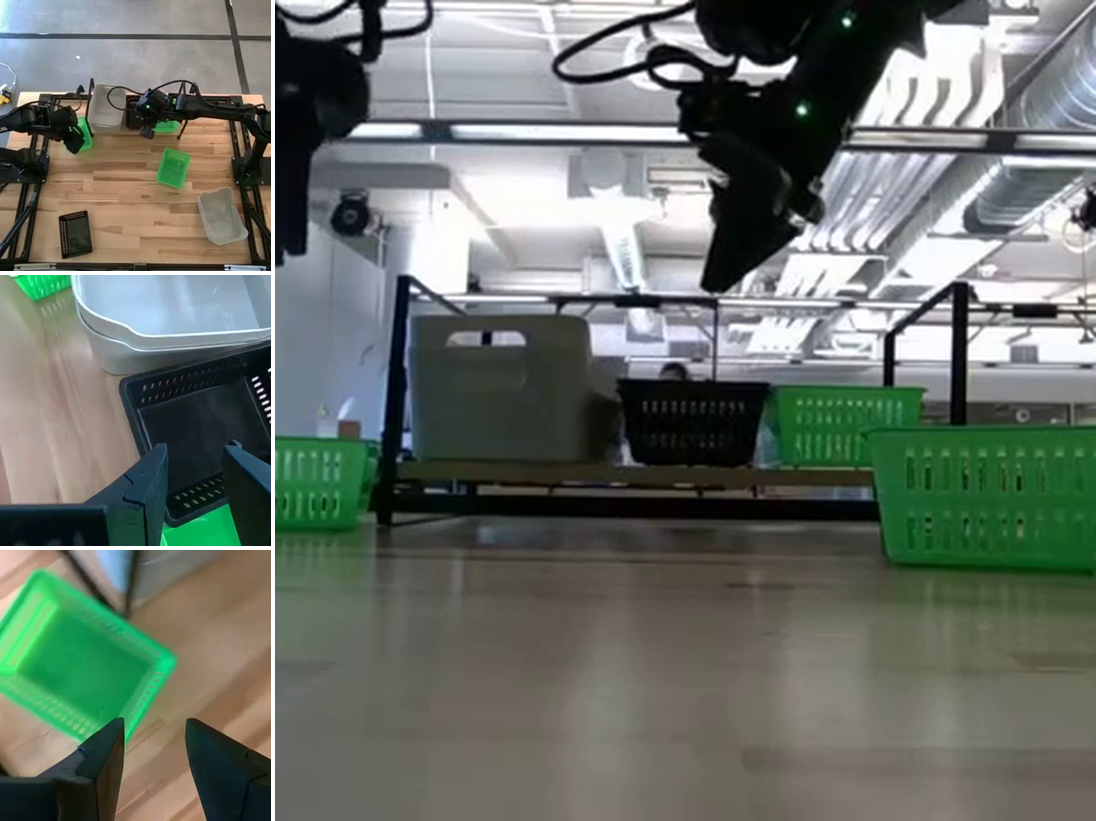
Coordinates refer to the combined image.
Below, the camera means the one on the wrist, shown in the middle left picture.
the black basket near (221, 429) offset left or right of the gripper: Right: 5.1 centimeters
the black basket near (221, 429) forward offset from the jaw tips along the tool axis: 18.7 centimeters
